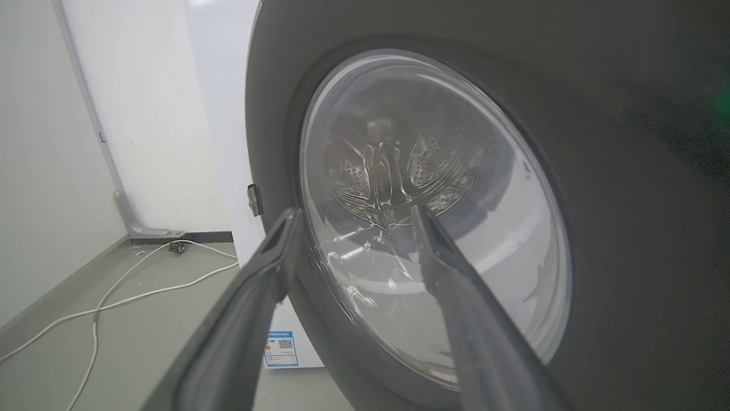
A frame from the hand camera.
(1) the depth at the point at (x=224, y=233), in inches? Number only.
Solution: 44.7
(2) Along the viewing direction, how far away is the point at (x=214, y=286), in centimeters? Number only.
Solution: 91.9
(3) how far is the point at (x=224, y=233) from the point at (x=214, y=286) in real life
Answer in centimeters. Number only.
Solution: 27.4
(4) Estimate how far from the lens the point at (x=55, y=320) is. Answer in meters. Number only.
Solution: 0.784
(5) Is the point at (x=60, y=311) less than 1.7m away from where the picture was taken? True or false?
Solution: true
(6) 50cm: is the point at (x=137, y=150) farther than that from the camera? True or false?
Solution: true
